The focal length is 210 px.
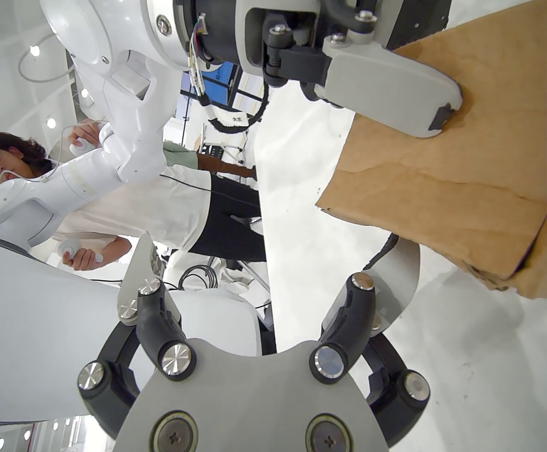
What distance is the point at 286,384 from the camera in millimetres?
54

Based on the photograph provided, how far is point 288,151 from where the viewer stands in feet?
1.179

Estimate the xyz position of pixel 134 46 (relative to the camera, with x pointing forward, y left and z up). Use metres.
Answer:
(0.143, 0.092, 0.128)

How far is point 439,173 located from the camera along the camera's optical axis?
6.2 centimetres

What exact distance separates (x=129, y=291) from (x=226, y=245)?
0.786m

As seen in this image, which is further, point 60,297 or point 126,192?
point 126,192

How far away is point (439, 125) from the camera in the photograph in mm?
64

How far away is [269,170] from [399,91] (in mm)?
377

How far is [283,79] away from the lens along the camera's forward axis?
9.2 centimetres

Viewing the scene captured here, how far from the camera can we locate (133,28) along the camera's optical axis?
0.130 metres

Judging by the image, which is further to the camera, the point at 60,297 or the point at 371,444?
the point at 60,297

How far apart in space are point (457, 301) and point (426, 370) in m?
0.046

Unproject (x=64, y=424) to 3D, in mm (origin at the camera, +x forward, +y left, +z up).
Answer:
(2602, 2788, -2887)

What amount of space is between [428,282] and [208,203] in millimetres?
762

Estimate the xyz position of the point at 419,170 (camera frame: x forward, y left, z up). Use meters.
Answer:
(0.068, -0.055, 0.017)

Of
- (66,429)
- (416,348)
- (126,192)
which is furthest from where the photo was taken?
(66,429)

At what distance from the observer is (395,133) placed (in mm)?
79

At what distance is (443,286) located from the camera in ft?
0.378

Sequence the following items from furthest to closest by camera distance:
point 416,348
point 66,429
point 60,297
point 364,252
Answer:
point 66,429 → point 60,297 → point 364,252 → point 416,348

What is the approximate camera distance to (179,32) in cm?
12.2

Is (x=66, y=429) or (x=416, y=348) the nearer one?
(x=416, y=348)

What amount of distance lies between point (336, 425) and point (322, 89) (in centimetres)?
10.9

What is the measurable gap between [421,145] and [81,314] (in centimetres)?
45.2
